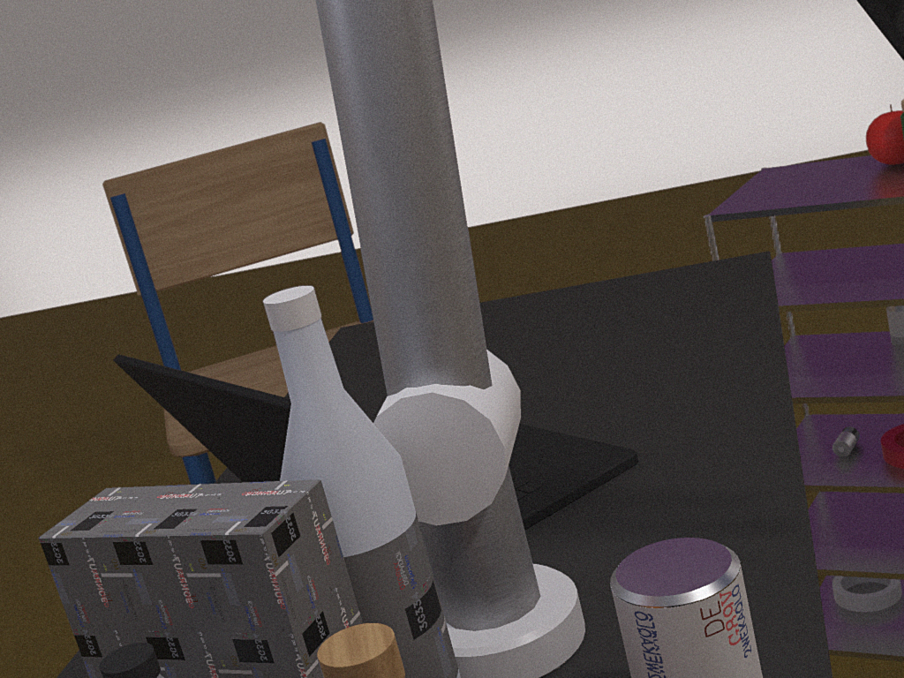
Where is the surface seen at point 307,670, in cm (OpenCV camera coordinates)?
(-7.8, 18.0, 72.0)

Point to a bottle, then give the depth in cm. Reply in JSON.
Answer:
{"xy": [358, 490], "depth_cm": 76.1}

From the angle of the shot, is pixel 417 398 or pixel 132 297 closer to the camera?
pixel 417 398

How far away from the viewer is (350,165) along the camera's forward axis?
2.648 feet

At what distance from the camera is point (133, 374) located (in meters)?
1.198

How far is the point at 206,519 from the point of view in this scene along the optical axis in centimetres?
73.0

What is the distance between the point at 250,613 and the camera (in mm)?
719

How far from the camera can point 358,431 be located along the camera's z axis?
77.1 centimetres

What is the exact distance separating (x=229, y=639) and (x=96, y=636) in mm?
96

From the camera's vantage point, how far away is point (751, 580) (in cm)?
93.1

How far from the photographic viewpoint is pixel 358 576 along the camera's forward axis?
77.3 cm

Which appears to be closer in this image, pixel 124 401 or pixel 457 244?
pixel 457 244

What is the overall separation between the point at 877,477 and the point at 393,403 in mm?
1204

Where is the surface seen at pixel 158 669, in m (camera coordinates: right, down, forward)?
(-0.160, 0.180, 0.720)

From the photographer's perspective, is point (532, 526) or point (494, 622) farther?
point (532, 526)

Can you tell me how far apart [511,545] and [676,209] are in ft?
13.238

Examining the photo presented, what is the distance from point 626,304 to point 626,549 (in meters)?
0.642

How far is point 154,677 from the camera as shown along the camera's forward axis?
0.715 meters
